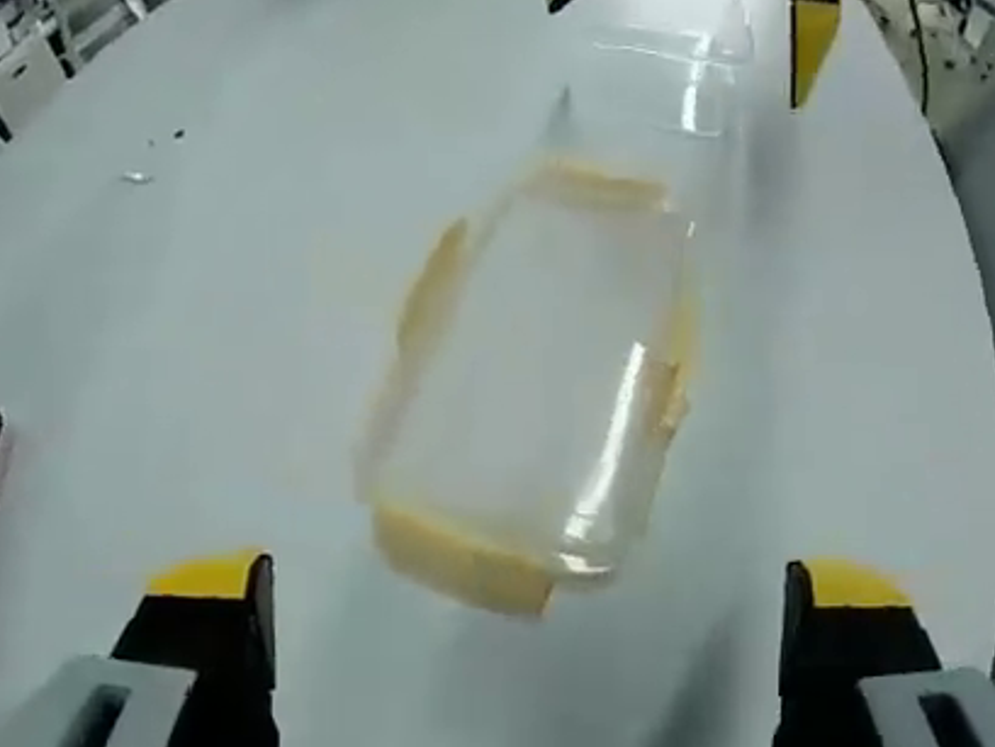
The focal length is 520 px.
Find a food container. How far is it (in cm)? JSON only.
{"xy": [531, 402], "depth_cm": 19.6}
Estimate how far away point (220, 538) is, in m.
0.168
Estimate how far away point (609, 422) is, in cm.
18.9
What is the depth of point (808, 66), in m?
0.171
